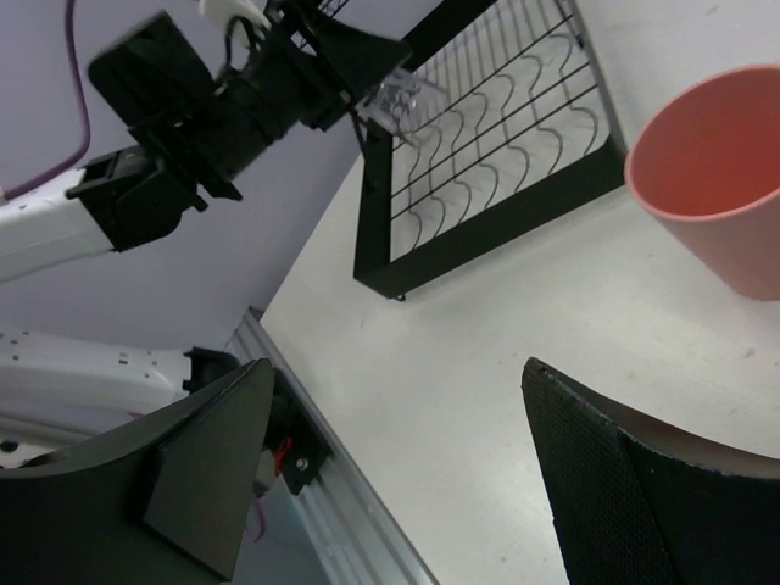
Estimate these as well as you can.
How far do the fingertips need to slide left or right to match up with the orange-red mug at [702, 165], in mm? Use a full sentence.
The side-to-side move that centers the gripper on the orange-red mug at [702, 165] is 178 mm right.
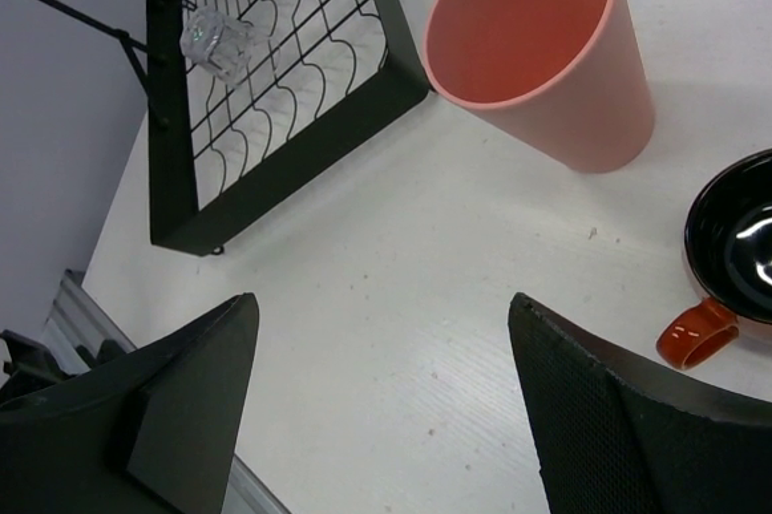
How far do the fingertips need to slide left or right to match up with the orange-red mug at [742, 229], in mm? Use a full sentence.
The side-to-side move that centers the gripper on the orange-red mug at [742, 229] is 166 mm right.
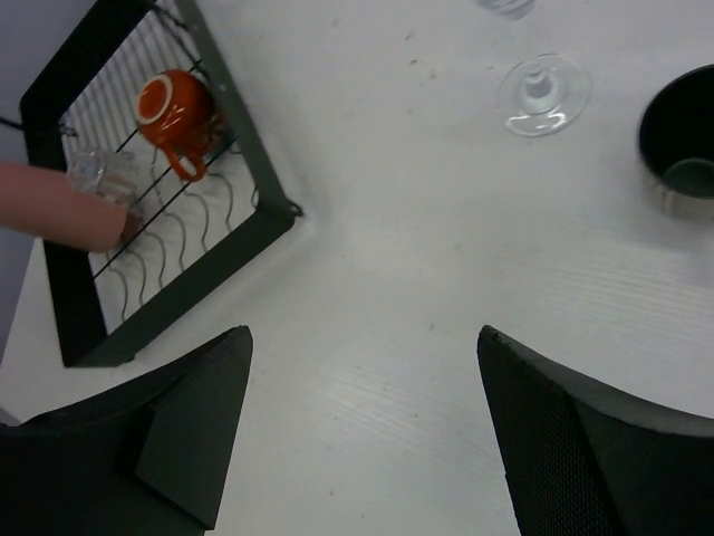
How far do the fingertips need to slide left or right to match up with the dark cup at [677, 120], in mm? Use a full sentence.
The side-to-side move that centers the gripper on the dark cup at [677, 120] is 167 mm right.
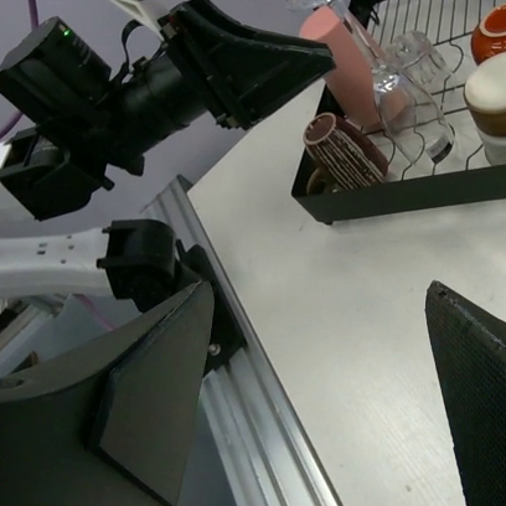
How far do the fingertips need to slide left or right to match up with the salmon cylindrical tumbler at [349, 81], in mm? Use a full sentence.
The side-to-side move that centers the gripper on the salmon cylindrical tumbler at [349, 81] is 32 mm right.
